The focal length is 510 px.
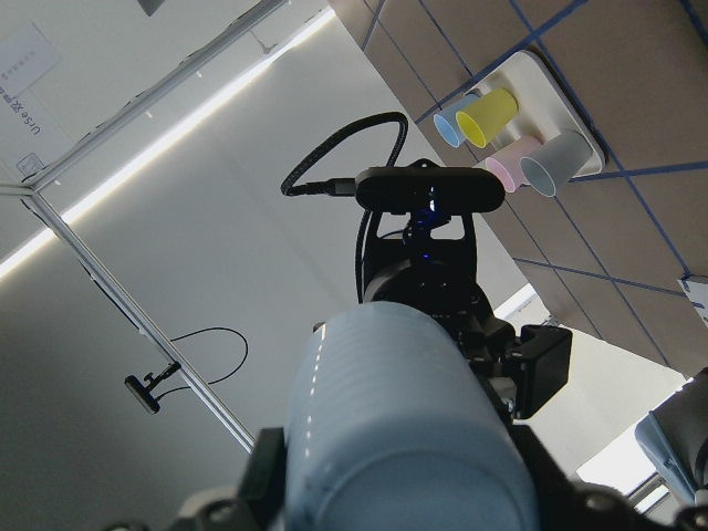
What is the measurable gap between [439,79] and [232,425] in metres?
1.047

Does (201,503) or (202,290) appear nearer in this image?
(201,503)

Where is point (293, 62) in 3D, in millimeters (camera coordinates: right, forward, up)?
(-280, 2305, 910)

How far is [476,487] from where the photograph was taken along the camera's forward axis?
0.107m

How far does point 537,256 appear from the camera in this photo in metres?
1.289

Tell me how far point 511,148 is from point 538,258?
47.9cm

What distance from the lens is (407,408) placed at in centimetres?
11.2

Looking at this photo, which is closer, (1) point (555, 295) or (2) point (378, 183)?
(2) point (378, 183)

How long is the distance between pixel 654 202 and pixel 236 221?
6.292 feet

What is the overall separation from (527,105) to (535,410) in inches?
28.94

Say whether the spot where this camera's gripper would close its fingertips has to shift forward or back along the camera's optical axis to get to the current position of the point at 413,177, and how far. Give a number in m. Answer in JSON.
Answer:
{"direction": "forward", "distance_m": 0.141}

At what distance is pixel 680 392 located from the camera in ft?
2.272

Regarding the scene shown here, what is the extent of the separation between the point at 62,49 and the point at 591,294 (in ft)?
8.034

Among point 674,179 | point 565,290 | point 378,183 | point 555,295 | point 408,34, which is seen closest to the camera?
point 378,183

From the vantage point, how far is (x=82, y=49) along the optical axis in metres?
2.343

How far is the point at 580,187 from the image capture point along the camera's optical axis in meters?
0.880

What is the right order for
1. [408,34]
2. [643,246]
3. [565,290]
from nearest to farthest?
[643,246], [408,34], [565,290]

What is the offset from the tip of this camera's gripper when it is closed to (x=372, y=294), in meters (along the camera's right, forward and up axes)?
(-0.003, 0.134, 0.041)

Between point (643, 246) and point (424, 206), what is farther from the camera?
point (643, 246)

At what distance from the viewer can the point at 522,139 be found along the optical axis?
898 mm

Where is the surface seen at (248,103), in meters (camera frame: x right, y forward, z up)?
(-0.484, 2.311, 0.729)

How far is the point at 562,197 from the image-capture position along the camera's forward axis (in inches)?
37.84

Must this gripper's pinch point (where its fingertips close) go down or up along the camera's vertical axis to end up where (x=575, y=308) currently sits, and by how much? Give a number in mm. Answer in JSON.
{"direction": "down", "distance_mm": 50}

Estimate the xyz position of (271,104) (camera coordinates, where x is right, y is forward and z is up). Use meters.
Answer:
(-0.382, 2.321, 0.727)

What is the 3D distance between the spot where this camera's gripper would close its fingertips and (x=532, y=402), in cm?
8.5

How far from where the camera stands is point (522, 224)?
1.225 m

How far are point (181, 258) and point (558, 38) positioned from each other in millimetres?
2033
